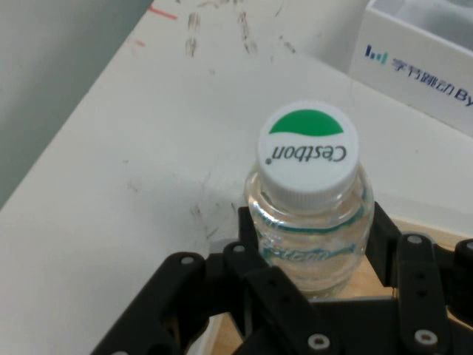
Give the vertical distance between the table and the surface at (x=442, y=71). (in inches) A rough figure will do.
2 in
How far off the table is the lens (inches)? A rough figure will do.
13 in
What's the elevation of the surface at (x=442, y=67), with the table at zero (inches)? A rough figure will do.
2 in
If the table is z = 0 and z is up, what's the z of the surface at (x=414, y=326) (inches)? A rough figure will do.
9 in
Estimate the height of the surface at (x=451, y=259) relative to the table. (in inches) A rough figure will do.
7 in
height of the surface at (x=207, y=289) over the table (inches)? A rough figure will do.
8 in
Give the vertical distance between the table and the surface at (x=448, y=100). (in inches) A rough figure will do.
1 in
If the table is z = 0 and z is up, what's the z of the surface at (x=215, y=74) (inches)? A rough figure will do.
0 in
